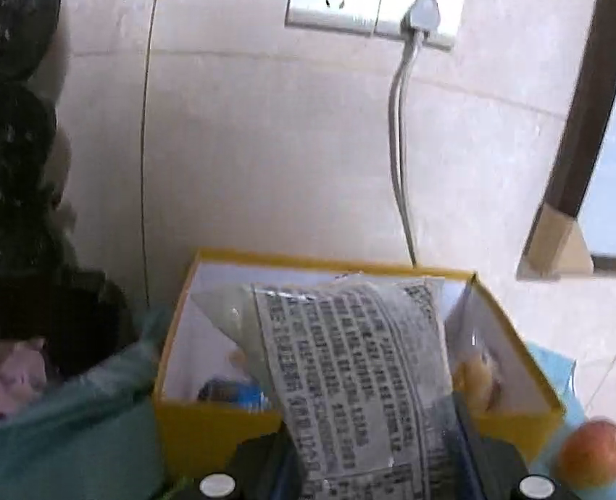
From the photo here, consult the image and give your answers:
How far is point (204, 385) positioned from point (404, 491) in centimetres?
37.2

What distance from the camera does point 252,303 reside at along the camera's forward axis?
0.108 metres

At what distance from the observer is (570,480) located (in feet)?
1.125

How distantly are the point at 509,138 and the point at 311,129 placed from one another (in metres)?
0.229

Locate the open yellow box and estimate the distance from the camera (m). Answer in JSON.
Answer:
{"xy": [209, 431], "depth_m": 0.289}

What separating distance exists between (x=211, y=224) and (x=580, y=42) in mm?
478

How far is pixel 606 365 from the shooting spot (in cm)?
68.9

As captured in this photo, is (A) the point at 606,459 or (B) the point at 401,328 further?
(A) the point at 606,459

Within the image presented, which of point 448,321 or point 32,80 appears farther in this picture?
point 448,321

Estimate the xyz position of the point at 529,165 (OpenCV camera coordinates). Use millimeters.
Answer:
(264, -108, 488)

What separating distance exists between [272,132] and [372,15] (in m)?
0.155

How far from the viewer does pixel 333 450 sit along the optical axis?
0.092 m

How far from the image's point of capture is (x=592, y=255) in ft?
1.701

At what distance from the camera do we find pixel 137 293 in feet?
1.662

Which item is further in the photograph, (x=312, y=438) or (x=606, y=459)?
(x=606, y=459)

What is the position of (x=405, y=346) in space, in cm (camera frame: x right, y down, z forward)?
(2.4, 2.4, 10.9)

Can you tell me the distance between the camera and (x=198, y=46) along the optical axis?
39.3 centimetres

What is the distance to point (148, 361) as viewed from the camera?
1.424ft
